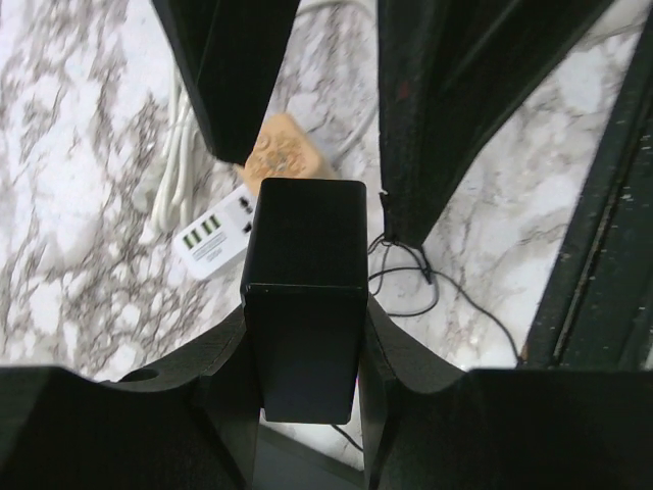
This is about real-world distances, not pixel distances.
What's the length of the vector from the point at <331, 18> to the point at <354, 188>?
It comes to 0.331 meters.
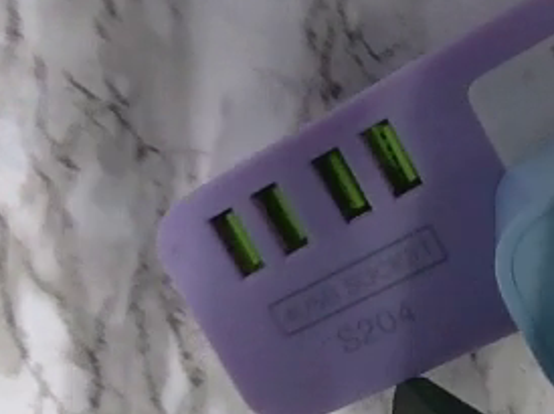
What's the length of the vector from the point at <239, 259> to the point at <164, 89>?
It comes to 0.051 meters.
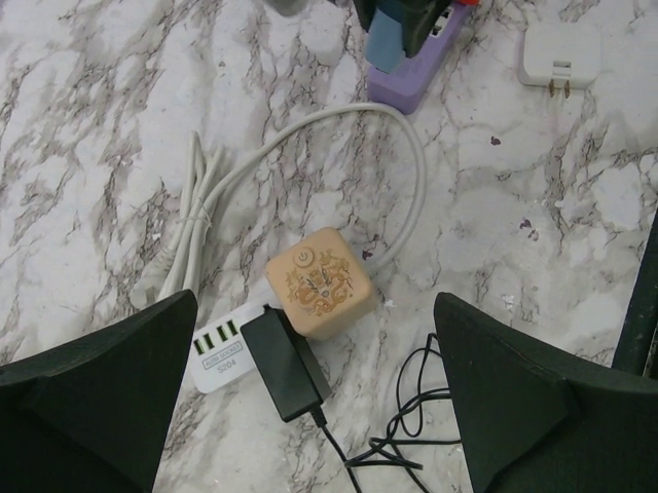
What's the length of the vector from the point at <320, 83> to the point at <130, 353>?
It comes to 0.346 meters.
